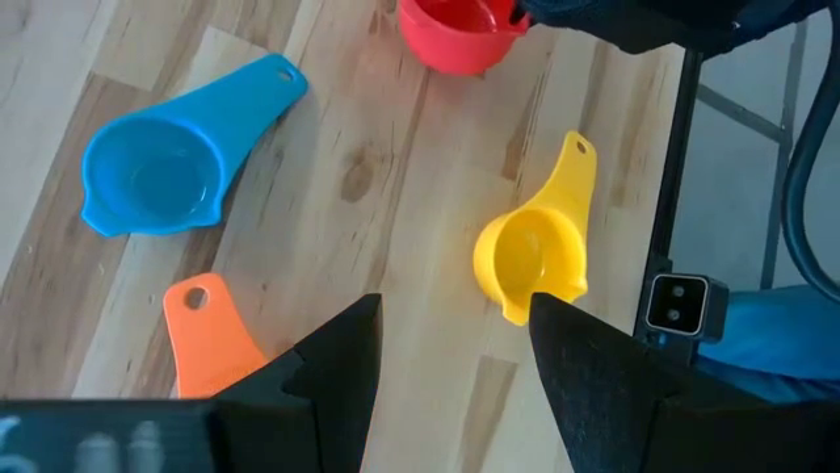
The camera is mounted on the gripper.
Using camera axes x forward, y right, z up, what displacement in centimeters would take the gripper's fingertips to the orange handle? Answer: [8.6, -10.4, -3.5]
